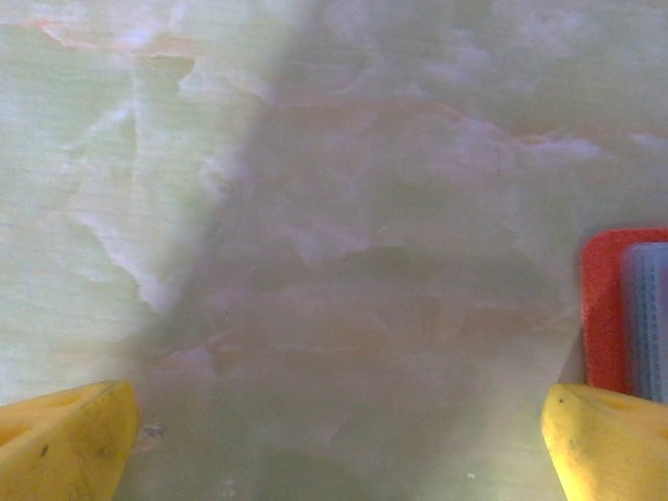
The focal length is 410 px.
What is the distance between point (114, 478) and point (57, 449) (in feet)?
0.073

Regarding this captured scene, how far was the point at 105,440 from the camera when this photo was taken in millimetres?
84

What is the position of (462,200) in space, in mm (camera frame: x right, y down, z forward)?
(31, -12, 99)

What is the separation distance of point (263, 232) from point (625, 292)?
8.7 centimetres

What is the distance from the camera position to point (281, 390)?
97 mm

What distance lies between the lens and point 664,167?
0.099 m

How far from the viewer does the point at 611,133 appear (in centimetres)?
10.0

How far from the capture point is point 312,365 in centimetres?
9.7

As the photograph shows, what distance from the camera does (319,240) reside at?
0.099 meters

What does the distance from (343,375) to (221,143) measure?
6.4 centimetres

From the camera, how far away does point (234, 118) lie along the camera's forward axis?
0.102 meters

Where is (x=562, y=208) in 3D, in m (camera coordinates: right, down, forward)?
(0.055, -0.010, 0.099)

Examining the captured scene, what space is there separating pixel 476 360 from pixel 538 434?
0.022 meters

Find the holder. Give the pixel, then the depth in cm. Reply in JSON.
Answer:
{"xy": [616, 308], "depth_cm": 9.6}

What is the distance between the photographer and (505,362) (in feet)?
0.315
